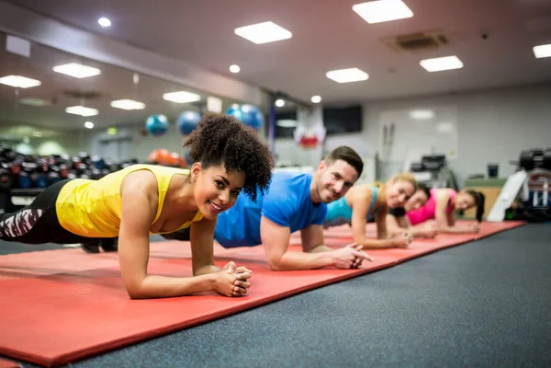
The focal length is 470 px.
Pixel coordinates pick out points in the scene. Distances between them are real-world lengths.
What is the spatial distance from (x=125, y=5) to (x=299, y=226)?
14.0 ft

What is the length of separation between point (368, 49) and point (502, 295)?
5934 mm

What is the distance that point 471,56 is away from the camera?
779 cm

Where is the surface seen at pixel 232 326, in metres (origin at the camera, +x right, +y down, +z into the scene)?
(-0.13, 0.44, 1.47)

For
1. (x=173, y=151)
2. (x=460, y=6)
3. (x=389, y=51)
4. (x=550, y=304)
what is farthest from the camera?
(x=173, y=151)

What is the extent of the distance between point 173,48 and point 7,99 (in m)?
2.49

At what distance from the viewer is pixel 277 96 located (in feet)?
35.0

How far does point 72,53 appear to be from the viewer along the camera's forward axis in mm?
6453

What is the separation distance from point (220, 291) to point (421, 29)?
18.8 ft

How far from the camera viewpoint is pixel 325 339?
4.33 feet

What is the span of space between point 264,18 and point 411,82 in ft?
15.2

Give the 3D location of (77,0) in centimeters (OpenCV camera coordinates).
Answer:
(-230, -213, 546)

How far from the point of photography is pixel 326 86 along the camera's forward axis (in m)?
9.88

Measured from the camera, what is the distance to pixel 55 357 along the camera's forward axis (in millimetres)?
1090

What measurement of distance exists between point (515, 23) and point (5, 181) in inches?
249

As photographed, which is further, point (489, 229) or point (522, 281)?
point (489, 229)

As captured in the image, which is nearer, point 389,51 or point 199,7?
point 199,7

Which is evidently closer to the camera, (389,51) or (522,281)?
(522,281)

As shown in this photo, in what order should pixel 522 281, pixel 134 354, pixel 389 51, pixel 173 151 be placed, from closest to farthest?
pixel 134 354 → pixel 522 281 → pixel 389 51 → pixel 173 151

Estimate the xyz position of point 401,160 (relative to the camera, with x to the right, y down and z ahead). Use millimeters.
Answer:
(3034, -563, 11297)

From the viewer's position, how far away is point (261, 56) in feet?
25.2

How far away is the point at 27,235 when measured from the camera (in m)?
2.14

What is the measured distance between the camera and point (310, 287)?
2.06 meters
